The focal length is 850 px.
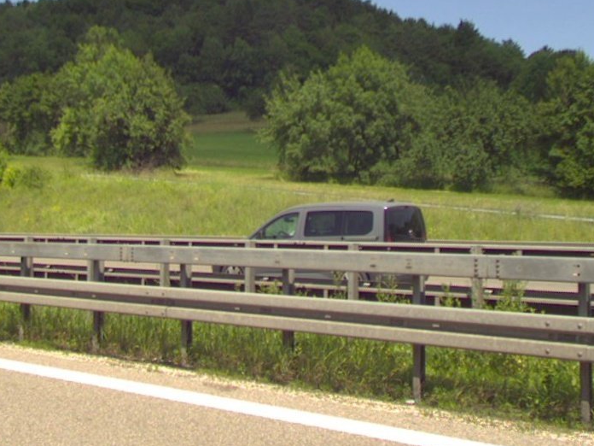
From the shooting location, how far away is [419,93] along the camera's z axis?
253 ft

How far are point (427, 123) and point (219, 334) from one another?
181 feet

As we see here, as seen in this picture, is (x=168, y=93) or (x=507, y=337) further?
(x=168, y=93)

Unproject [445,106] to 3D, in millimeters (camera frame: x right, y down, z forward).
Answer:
(10784, -8440, 65153)

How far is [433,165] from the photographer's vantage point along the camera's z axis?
203ft

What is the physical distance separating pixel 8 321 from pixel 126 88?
61085 mm

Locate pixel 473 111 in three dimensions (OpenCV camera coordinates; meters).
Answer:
(12.69, -8.00, 64.64)

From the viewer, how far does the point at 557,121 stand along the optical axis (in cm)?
6191

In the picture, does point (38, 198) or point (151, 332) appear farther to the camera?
point (38, 198)

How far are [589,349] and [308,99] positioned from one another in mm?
61268

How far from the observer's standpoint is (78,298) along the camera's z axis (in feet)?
30.1

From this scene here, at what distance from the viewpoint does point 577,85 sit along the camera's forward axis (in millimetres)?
63158

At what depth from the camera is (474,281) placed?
26.7 feet

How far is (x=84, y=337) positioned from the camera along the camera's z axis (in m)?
9.64

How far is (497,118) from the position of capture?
62960mm

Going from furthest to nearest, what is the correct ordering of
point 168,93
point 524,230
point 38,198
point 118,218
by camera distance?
point 168,93
point 38,198
point 118,218
point 524,230

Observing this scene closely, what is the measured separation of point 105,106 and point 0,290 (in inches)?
2400

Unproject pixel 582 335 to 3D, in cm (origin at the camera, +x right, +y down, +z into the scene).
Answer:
(200, 77, 643)

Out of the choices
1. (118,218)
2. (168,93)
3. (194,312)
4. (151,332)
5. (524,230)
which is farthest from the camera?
(168,93)

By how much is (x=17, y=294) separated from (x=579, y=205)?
4495cm

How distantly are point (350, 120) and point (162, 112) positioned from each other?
1554 cm

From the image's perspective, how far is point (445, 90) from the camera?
65.7 metres

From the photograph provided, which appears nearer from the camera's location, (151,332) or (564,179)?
(151,332)
